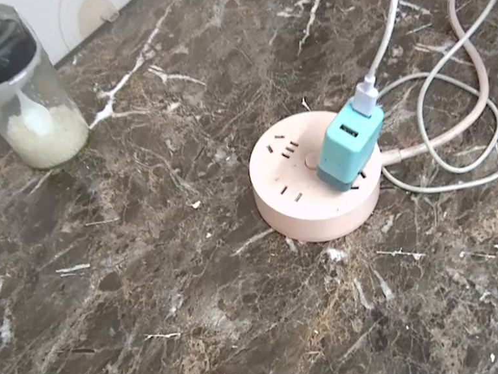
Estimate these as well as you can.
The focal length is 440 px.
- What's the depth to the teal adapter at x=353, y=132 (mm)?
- 277 millimetres.
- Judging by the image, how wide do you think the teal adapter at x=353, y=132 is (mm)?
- 31 millimetres.
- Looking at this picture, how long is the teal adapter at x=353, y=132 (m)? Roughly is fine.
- 0.06 metres.
